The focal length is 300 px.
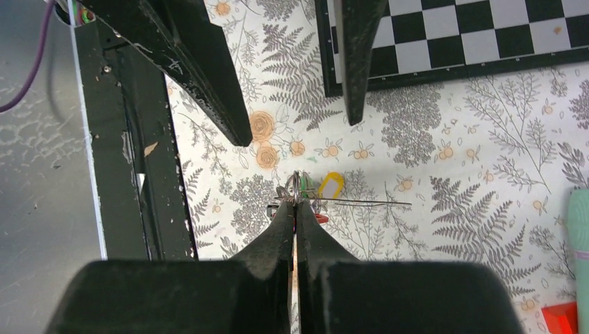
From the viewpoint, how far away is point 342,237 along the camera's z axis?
1.163 ft

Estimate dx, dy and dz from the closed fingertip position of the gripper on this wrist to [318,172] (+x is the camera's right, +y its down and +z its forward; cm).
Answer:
(2.6, -1.6, 21.7)

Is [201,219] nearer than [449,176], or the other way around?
[449,176]

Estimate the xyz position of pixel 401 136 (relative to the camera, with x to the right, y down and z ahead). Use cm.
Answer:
(12.3, -4.1, 35.5)

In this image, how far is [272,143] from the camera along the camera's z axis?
0.378m

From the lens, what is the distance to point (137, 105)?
41.0 centimetres

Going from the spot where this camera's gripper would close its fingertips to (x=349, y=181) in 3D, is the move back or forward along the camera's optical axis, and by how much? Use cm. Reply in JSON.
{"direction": "forward", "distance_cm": 21.0}

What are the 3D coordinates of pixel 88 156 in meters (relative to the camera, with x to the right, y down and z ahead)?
(-0.290, -0.019, 0.413)

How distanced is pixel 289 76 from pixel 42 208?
38.9 cm

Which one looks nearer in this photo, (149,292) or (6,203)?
(149,292)

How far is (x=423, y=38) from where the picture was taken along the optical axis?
0.342 metres

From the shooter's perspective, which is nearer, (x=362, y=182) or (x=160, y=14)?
(x=160, y=14)

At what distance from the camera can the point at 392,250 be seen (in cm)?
34.5

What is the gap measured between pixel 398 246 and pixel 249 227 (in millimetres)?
178

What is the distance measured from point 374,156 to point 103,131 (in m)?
0.365

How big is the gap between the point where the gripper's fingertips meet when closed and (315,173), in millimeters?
219

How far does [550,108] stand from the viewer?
0.334 metres

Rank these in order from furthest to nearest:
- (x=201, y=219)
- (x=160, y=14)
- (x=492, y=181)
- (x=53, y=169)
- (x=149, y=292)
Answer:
(x=53, y=169)
(x=201, y=219)
(x=492, y=181)
(x=160, y=14)
(x=149, y=292)

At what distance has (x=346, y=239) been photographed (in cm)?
35.4

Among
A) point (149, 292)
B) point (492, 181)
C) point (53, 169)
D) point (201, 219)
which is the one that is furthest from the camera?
point (53, 169)

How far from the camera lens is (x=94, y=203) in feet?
1.327

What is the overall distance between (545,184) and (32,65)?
2.292 ft

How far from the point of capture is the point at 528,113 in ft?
1.105

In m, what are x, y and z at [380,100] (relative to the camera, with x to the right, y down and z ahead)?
(0.101, -0.084, 0.363)

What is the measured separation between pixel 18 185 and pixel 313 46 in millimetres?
459

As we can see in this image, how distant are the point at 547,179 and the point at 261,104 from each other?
1.118 feet

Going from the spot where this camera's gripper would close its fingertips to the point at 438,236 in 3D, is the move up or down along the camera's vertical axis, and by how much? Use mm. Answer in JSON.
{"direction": "down", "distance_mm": 56}
